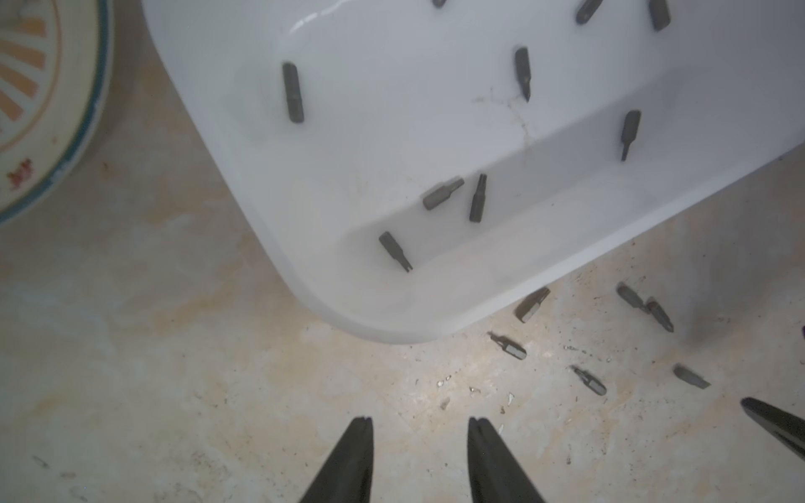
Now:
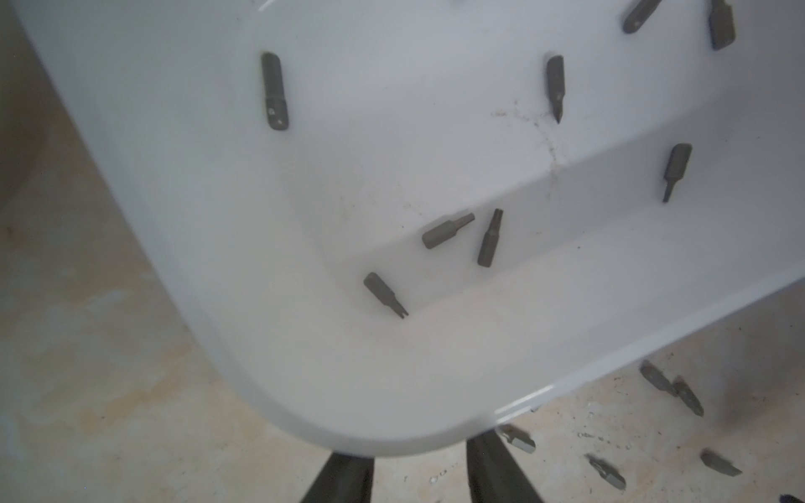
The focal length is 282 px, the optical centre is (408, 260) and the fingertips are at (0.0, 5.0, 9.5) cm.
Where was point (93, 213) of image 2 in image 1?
[171, 151]
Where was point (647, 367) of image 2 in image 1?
[622, 288]
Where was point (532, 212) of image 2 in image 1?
[512, 178]
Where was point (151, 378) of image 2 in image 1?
[211, 289]
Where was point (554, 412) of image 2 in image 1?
[542, 326]
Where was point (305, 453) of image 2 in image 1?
[335, 356]
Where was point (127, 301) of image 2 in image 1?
[194, 224]
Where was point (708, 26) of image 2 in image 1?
[649, 12]
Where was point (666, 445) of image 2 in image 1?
[642, 359]
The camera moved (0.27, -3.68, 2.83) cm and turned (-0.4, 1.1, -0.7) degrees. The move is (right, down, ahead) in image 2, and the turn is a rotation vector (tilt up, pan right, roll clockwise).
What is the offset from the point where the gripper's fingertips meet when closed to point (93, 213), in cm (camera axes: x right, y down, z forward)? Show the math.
In image 1: (171, 151)
Lens distortion: small
Corrected for the turn = (171, 151) rotated by (0.4, -1.1, 0.7) degrees = (162, 144)
Parallax in x = 162 − 93 = 69 px
Pixels from centre = 162 − 408 = -246 px
Depth = (focal length × move right − pixels from centre × move ahead) / parallax = (282 × 0.27 − (-246) × 2.83) / 69 = (76.14 − (-696.18)) / 69 = 772.32 / 69 = 11.2 cm
Right of the camera = (x − centre x) × depth / focal length = (93 − 408) × 11.2 / 282 = -12.5 cm
Down from the camera = (y − centre y) × depth / focal length = (213 − 260) × 11.2 / 282 = -1.9 cm
From the fingertips = (right, down, depth) − fingertips = (-12.5, -1.9, 11.2) − (0.0, 5.0, 9.5) = (-12.5, -6.9, 1.7) cm
Between the fingers? no
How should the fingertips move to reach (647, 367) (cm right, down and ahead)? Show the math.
In image 1: (622, 288)
Lens distortion: small
Corrected for the turn = (622, 288) rotated by (0.4, -1.1, 0.7) degrees = (613, 288)
Parallax in y = 288 − 367 = -79 px
Pixels from centre = 288 − 260 = 28 px
Depth = (focal length × move down − pixels from centre × move ahead) / parallax = (282 × (-3.68) − 28 × 2.83) / (-79) = (-1037.76 − 79.24) / (-79) = -1117 / (-79) = 14.1 cm
Right of the camera ≈ 11.9 cm
Down from the camera ≈ 5.0 cm
From the fingertips = (right, down, depth) − fingertips = (11.9, 5.0, 14.1) − (0.0, 5.0, 9.5) = (11.9, 0.0, 4.6) cm
Between the fingers? no
